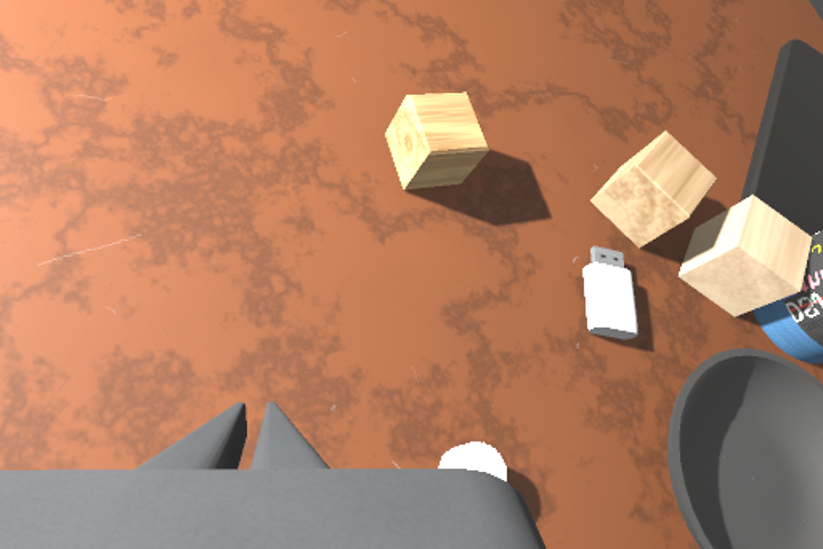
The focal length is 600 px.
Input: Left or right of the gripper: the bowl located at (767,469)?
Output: right
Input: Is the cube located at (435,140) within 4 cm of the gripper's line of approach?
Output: No
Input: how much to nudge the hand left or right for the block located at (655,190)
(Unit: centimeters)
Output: 15.0 to the right
